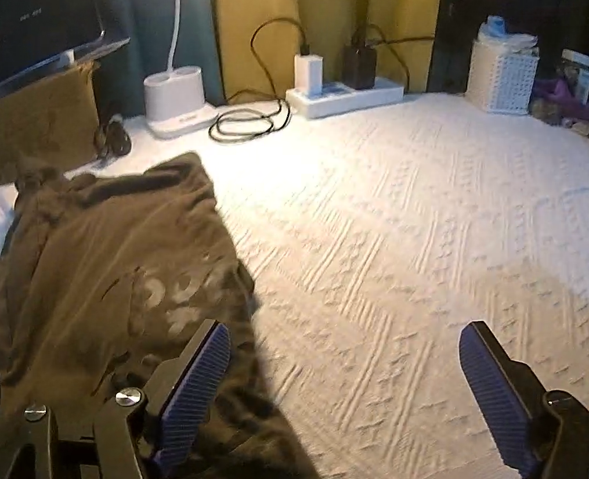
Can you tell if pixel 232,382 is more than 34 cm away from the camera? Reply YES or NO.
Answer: NO
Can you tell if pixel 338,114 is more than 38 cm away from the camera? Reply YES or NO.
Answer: YES
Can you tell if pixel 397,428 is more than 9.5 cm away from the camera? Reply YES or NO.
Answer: YES
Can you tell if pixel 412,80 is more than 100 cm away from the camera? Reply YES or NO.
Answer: NO
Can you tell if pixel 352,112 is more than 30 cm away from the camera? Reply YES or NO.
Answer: YES
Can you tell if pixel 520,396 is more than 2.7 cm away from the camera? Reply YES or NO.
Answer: YES
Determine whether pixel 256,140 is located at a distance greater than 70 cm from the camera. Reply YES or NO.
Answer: NO
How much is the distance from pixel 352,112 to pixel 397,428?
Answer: Straight line: 45.3 cm.
